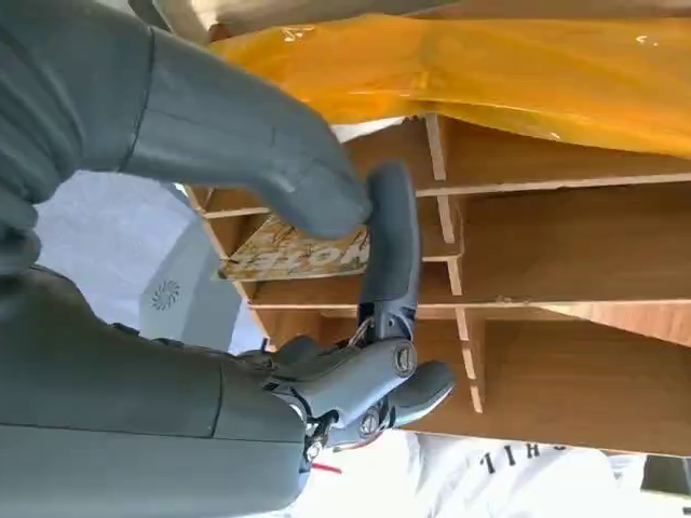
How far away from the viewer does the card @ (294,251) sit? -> Approximately 148 millimetres
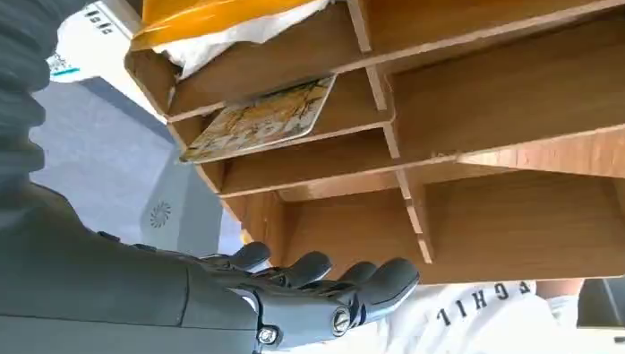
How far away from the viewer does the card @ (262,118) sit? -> Approximately 142 millimetres
